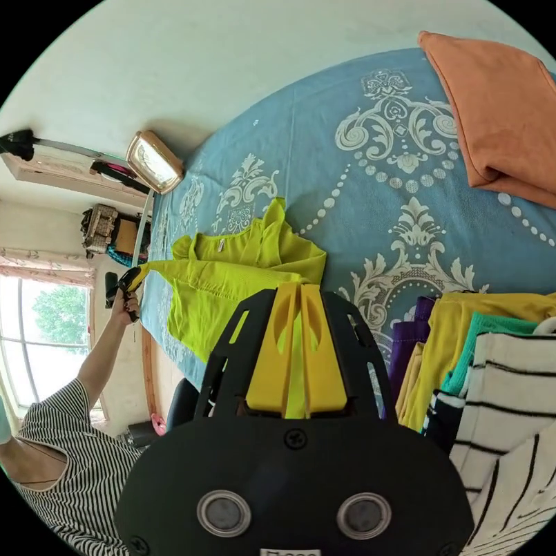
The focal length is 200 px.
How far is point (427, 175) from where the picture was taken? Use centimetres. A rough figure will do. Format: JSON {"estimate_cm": 28}
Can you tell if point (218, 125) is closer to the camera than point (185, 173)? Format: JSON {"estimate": true}
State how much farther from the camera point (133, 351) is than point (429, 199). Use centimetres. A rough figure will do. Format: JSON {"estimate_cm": 356}
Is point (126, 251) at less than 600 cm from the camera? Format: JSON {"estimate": true}
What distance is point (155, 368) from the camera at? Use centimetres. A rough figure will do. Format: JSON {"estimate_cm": 402}
